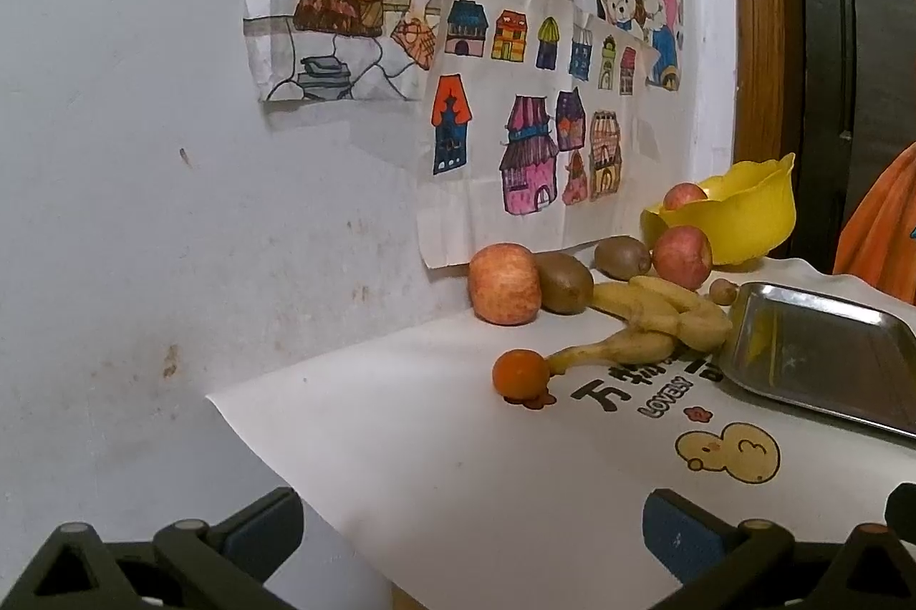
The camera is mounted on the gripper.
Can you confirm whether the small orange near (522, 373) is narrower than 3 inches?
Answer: Yep.
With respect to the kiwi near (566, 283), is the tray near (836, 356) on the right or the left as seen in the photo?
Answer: Right.
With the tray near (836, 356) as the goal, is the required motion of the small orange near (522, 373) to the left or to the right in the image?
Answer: Right.
